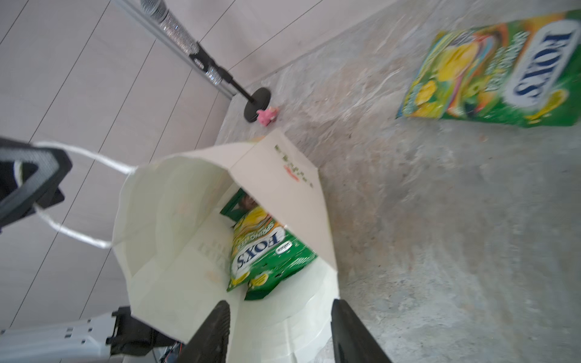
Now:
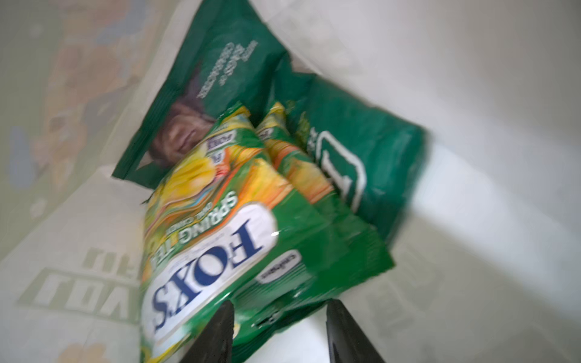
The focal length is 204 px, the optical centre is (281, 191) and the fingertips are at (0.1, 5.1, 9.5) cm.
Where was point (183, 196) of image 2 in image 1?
[252, 223]
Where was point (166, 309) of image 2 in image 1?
[242, 261]
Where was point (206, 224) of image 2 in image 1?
[261, 234]
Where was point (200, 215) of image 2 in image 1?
[259, 230]
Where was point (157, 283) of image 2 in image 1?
[240, 253]
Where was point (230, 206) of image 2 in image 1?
[270, 227]
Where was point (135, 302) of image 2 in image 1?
[227, 263]
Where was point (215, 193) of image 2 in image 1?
[265, 222]
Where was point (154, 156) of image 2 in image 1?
[240, 205]
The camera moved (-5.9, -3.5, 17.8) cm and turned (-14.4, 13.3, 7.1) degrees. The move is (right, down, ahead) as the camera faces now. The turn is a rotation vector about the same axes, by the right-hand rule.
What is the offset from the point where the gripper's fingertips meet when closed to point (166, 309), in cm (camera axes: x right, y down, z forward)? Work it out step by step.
Same point in image 1: (242, 261)
Lens distortion: small
Corrected for the turn = (242, 261) rotated by (14.4, -13.3, -7.1) degrees = (200, 217)
Parallax in y = 217 − 309 = -92 px
Pixels from centre = 217 − 191 = 26 px
Depth = (focal length × move down − pixels from centre × move ahead) ÷ parallax = (204 × (-3.5) − 26 × 17.8) ÷ (-92) = (-714 − 462.8) ÷ (-92) = -1176.8 ÷ (-92) = 12.8 cm
Right of the camera ≈ -7.3 cm
Down from the camera ≈ 6.9 cm
From the fingertips = (right, down, depth) − fingertips = (-7.3, 6.9, 12.8) − (0.1, 5.1, 9.5) = (-7.4, 1.8, 3.3) cm
Is that point where the fingertips would close? no
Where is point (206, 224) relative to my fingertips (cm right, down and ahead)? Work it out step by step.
Same point in image 1: (261, 234)
Lens distortion: small, but non-square pixels can throw off triangulation
Depth ≈ 13.5 cm
Right of the camera ≈ -5.0 cm
Down from the camera ≈ 2.0 cm
From the fingertips = (right, down, depth) − fingertips = (-5.0, 2.0, 13.5) − (0.1, 5.1, 9.5) = (-5.1, -3.1, 4.0) cm
Is that point where the fingertips would close? no
